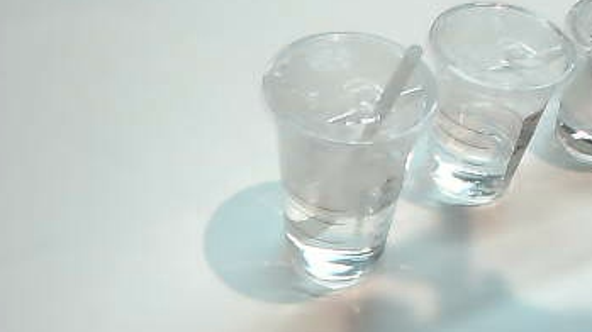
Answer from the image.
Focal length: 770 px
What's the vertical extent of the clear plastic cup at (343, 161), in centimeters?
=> It's 15.2 cm tall.
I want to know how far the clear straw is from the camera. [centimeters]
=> Estimated at 41.7 cm.
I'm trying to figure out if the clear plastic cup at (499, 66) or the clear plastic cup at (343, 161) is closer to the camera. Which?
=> I'd say the clear plastic cup at (343, 161).
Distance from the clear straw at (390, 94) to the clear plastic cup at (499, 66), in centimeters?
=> Somewhere around 10.2 cm.
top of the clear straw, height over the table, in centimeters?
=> Its top is 14.8 cm up.
